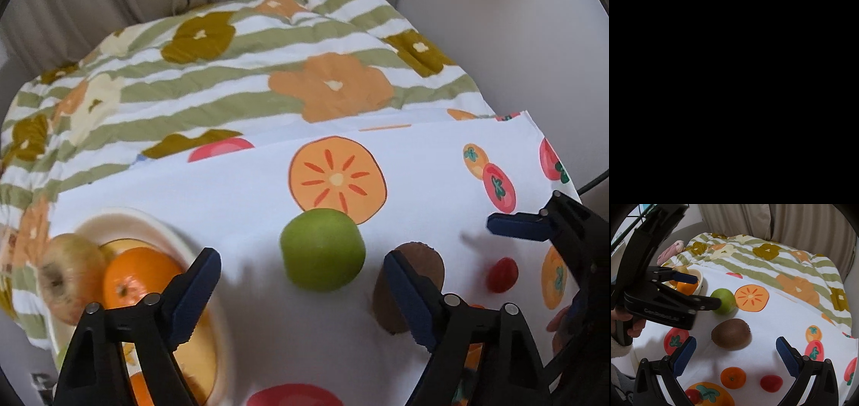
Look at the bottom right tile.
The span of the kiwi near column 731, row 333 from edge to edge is 64 mm.
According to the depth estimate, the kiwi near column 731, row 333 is 144 mm from the camera.
